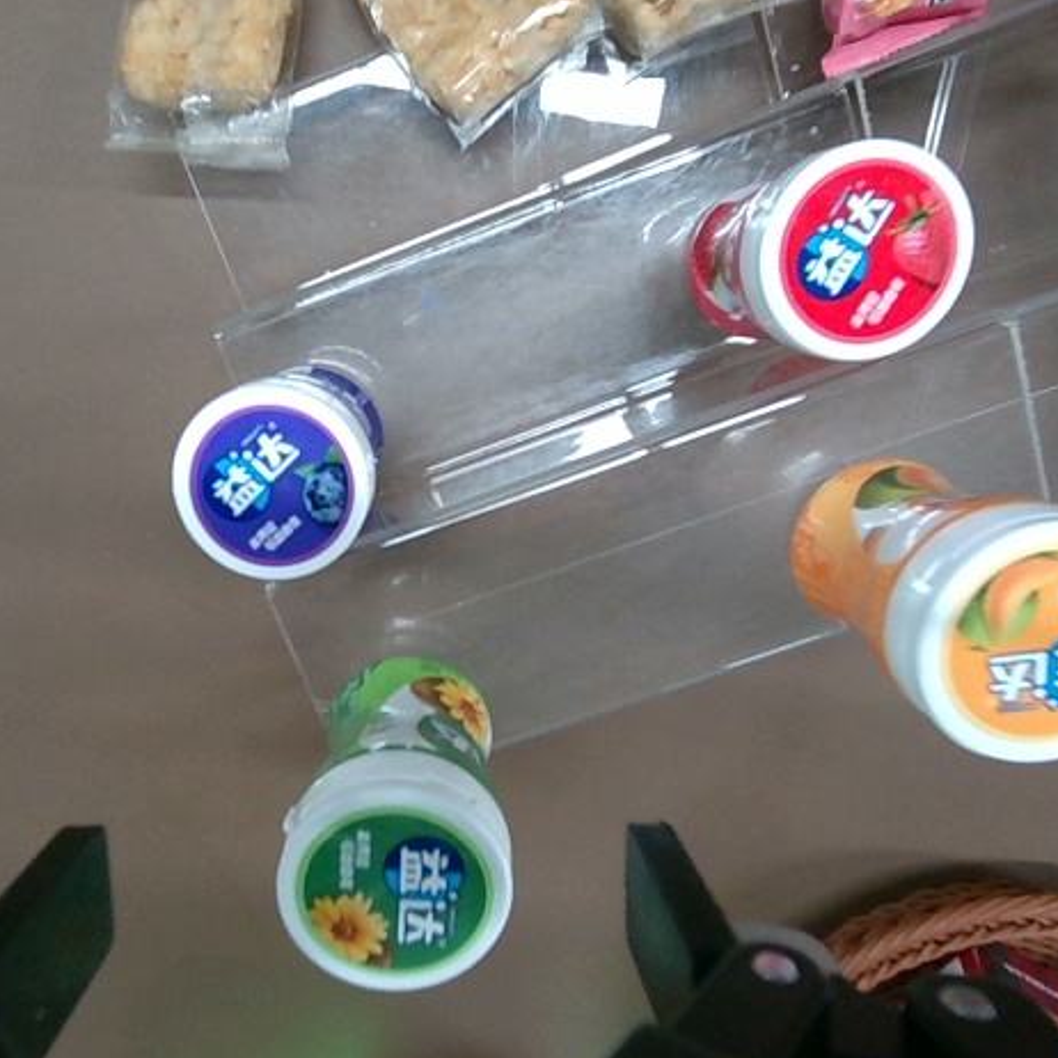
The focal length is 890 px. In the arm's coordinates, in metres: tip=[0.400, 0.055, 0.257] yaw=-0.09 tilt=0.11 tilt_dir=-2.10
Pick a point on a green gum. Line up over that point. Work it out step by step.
Green gum: pixel (399, 830)
Going straight down, the gripper lands at: (439, 514)
Error right in the image ≈ 0.001 m
Error up in the image ≈ -0.023 m
Image right, in the arm's axes = (cos(yaw), sin(yaw)) = (cos(-0.09), sin(-0.09)) = (0.996, -0.090)
Image up, in the arm's axes = (-sin(yaw), cos(yaw)) = (0.090, 0.996)
Move = error right × image right + error up × image up = 0.001 × (0.996, -0.090) + (-0.023) × (0.090, 0.996) = (-0.001, -0.023) m
New position = tip + move = (0.400, 0.055) + (-0.001, -0.023) = (0.399, 0.032) m
Length of the move = √((-0.001)² + (-0.023)²) = 0.023 m
Lined up before the move (within 0.02 m)? 0.023 ≥ 0.02, so no
